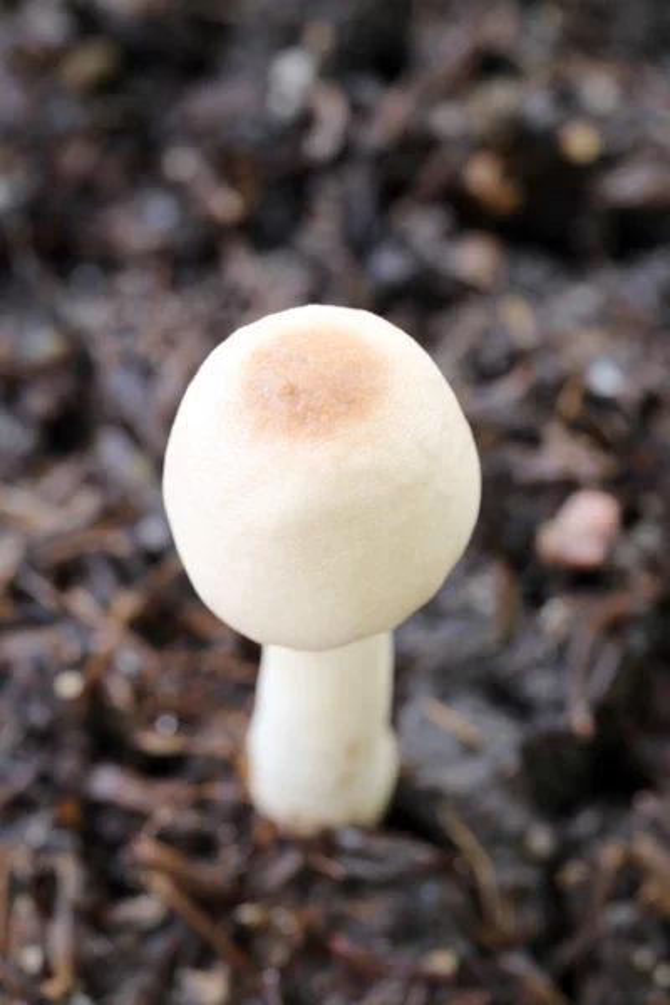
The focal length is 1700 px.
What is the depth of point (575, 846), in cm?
16.7
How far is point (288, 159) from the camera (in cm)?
21.2
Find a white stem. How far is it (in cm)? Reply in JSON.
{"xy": [324, 736], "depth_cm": 15.3}
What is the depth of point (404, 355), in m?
0.13
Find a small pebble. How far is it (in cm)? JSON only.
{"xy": [580, 531], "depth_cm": 17.9}
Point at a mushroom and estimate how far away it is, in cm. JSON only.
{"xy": [320, 536], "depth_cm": 12.6}
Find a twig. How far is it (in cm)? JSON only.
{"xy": [479, 871], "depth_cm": 16.3}
